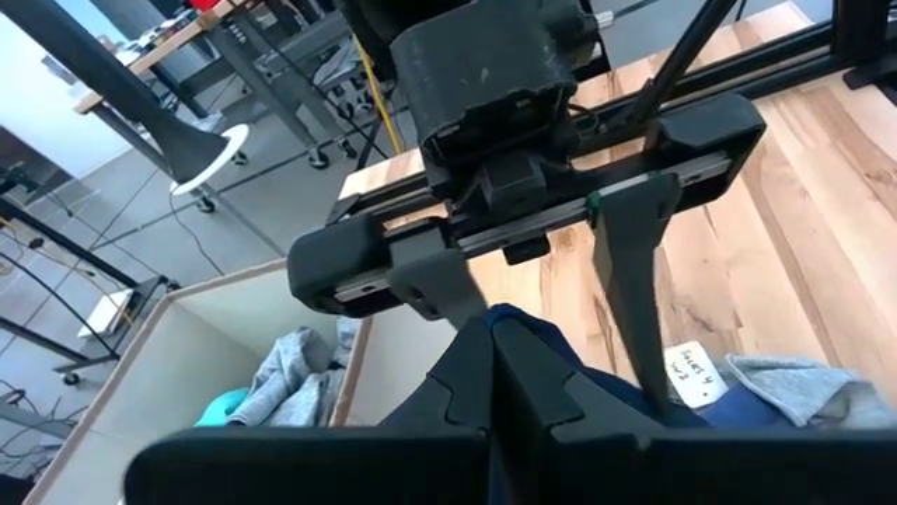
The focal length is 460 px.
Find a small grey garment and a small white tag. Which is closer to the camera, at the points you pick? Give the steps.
Small grey garment: at (823, 397), depth ≈ 29.0 cm
Small white tag: at (695, 379), depth ≈ 35.5 cm
Compare the depths: 29.0 < 35.5
Closer: small grey garment
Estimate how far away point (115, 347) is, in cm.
280.4
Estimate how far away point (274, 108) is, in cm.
276.0
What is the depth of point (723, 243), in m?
0.44
